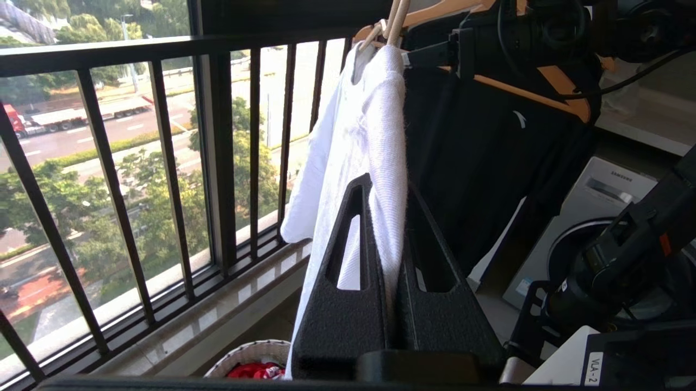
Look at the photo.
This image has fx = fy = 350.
Q: Need depth of point 534,332 from the camera.
A: 581 mm
